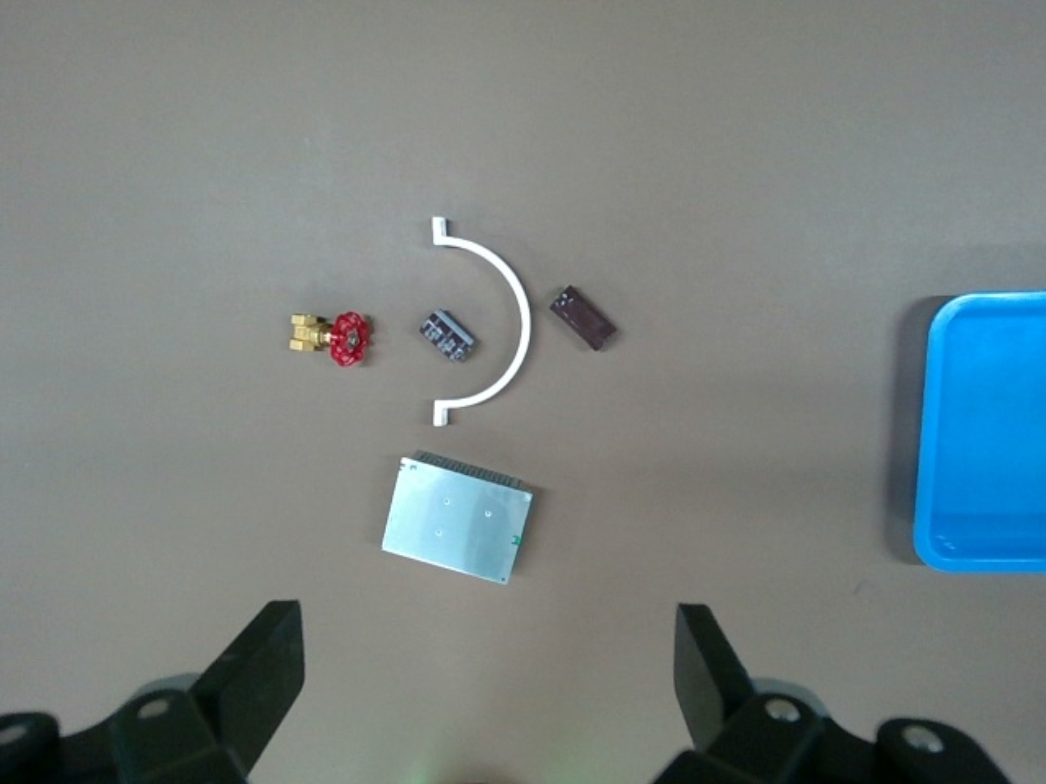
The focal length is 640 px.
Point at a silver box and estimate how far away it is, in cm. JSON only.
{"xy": [455, 513], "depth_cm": 61.6}
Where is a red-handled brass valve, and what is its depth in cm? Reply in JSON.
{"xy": [347, 335], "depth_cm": 59.6}
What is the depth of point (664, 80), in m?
0.575
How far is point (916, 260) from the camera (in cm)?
58.5
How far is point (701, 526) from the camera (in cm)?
63.9
